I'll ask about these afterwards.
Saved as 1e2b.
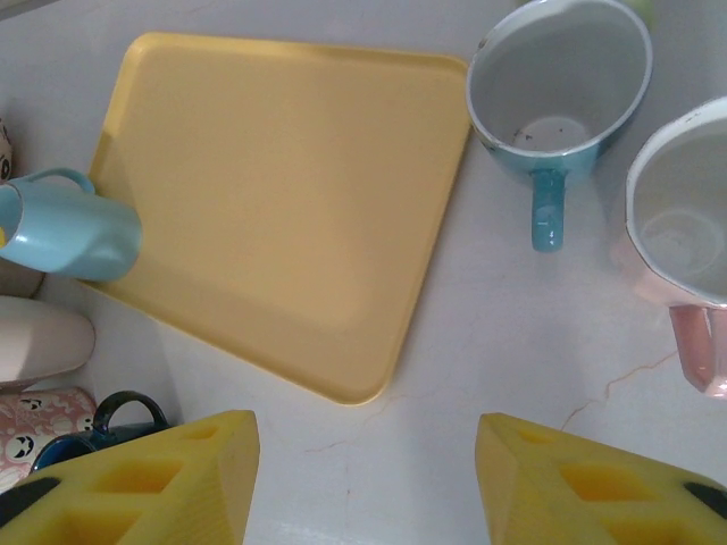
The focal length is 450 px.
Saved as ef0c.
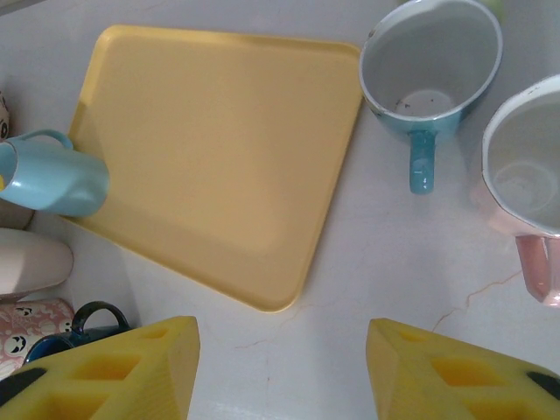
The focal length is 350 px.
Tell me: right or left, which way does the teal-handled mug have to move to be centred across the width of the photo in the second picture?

Right.

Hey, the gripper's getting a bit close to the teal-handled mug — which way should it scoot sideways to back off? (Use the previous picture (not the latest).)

Right.

